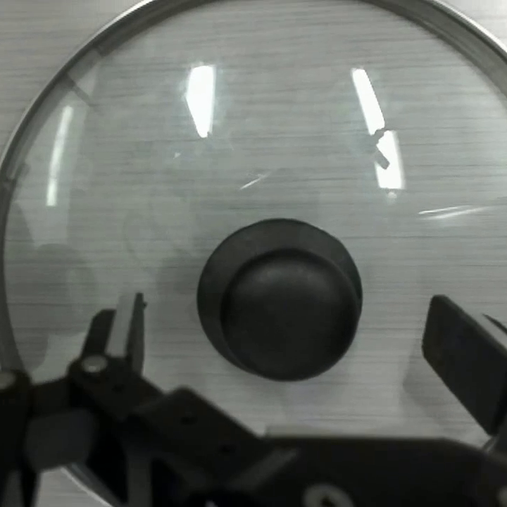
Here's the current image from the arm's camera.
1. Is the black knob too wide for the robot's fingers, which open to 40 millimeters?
Yes.
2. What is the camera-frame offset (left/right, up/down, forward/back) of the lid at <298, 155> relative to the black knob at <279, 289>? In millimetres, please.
16 right, 53 up and 46 forward
